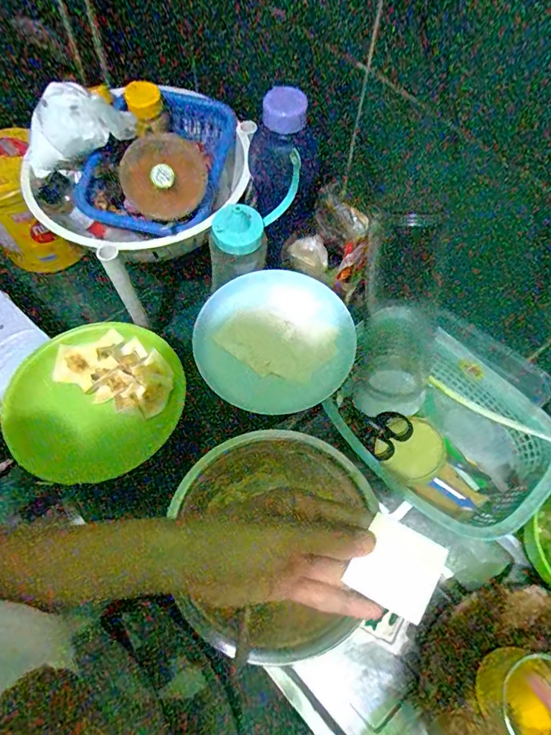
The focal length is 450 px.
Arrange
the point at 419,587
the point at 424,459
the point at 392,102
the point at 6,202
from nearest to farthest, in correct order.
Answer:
the point at 419,587, the point at 392,102, the point at 424,459, the point at 6,202

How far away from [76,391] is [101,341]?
2.69 inches

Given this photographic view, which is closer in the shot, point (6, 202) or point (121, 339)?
point (121, 339)

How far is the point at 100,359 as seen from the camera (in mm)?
562

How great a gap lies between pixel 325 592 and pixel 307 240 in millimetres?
407

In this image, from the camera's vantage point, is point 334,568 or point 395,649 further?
point 395,649

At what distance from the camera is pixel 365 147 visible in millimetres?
495

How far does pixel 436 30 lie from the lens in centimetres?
41.4

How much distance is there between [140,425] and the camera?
51.9cm

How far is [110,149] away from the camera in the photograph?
55.5cm

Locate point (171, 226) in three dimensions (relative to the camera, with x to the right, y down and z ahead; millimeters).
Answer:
(-128, -173, 556)

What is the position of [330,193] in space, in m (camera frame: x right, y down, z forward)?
(0.065, -0.203, 0.528)

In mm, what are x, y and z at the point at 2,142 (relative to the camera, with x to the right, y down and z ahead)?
(-388, -320, 648)

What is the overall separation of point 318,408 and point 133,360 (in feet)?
0.780

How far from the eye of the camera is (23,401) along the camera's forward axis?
1.781ft

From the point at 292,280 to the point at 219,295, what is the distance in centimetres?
8.9

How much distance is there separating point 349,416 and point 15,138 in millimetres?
613

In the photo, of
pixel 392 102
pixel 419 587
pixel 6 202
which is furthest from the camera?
pixel 6 202

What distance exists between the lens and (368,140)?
49.0 centimetres

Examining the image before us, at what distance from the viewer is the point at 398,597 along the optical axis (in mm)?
269

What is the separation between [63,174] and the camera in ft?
1.876

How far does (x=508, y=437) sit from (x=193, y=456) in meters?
0.381

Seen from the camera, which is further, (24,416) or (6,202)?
(6,202)
